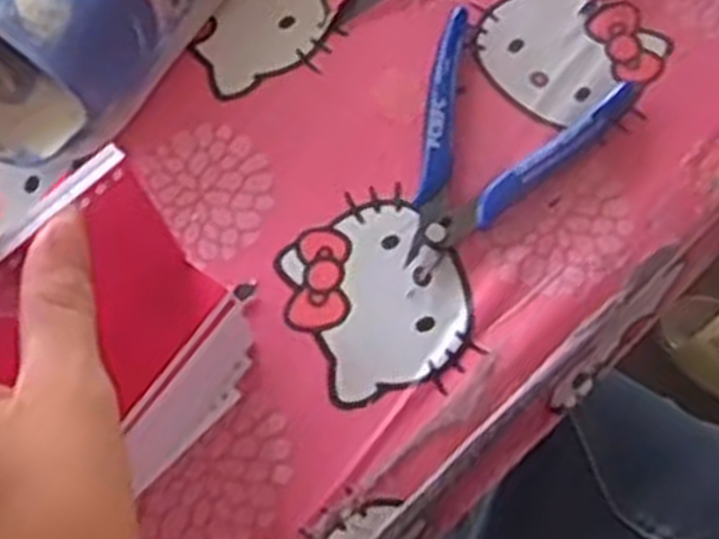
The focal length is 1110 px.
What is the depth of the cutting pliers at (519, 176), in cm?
47.6
